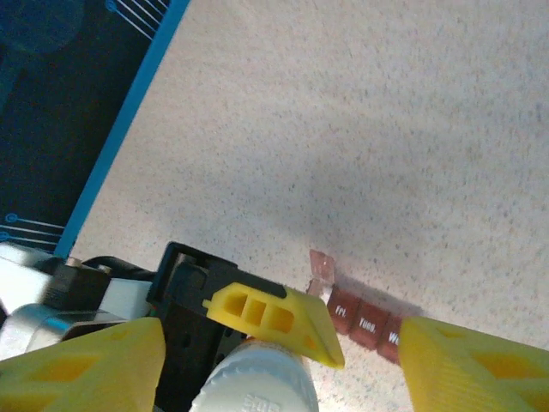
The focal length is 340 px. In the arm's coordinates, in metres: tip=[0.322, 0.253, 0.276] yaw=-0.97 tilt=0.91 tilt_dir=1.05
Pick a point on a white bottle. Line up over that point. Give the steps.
White bottle: pixel (262, 378)
Going straight down, the gripper lands at: (418, 325)
Gap right in the picture ≈ -0.013 m
Gap up in the picture ≈ -0.013 m
Picture right, in the arm's axes = (cos(yaw), sin(yaw)) = (cos(-0.97), sin(-0.97)) = (0.565, -0.825)
Picture up, in the arm's axes = (-sin(yaw), cos(yaw)) = (0.825, 0.565)
Move = gap right × picture right + gap up × picture up = -0.013 × (0.565, -0.825) + (-0.013) × (0.825, 0.565) = (-0.018, 0.003) m
Goal = tip + move = (0.322, 0.253) + (-0.018, 0.003) = (0.304, 0.256) m
Distance to move = √((-0.018)² + 0.003²) = 0.018 m
Already lined up (within 0.02 m)? 0.018 < 0.02, so yes
